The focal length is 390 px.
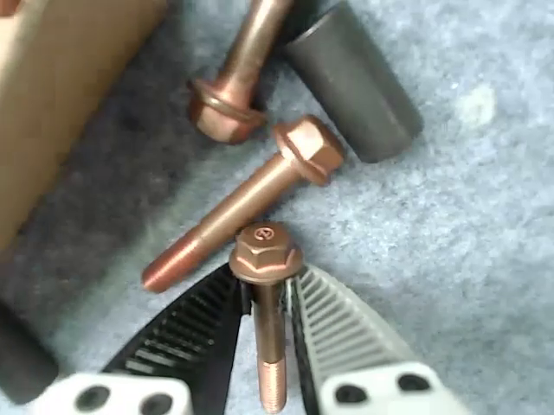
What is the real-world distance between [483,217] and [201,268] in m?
0.090

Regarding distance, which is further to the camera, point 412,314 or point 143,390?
point 412,314

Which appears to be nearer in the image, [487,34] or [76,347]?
[487,34]

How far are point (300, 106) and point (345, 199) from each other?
0.030 meters

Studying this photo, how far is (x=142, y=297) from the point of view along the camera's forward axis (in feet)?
0.448

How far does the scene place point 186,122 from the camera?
108 millimetres

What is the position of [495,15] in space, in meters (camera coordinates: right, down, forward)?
(0.052, -0.045, 0.092)

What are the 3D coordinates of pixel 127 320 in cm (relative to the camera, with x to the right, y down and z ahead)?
(-5.4, 4.1, 14.1)

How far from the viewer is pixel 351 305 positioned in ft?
0.332

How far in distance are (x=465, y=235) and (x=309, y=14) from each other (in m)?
0.079

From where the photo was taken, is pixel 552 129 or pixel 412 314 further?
pixel 412 314

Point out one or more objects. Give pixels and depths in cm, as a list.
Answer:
- copper bolt (267, 260): 10.8 cm
- dark sleeve (351, 82): 9.7 cm

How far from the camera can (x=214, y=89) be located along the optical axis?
0.337ft

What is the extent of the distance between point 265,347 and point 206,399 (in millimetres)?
45

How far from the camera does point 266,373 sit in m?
0.131

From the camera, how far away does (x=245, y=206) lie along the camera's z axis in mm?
115

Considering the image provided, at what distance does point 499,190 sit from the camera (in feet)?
0.370

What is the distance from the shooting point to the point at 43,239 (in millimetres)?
128
